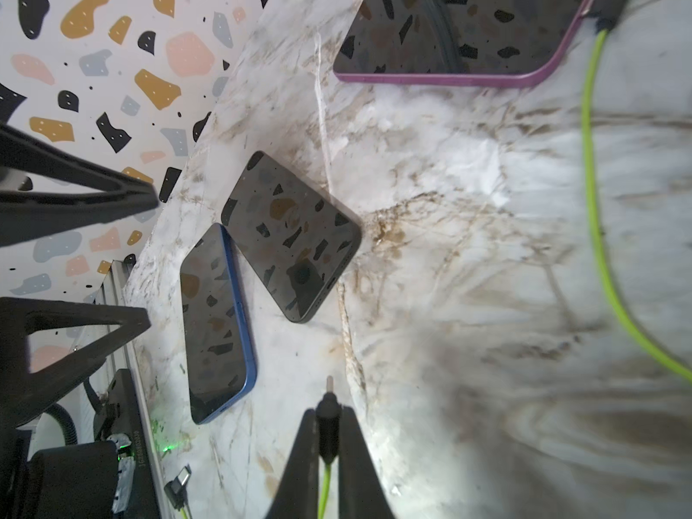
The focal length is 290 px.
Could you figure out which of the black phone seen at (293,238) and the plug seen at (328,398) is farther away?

The black phone

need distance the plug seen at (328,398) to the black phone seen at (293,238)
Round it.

12 centimetres

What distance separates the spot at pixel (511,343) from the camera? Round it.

12 centimetres

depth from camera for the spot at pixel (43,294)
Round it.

40 centimetres

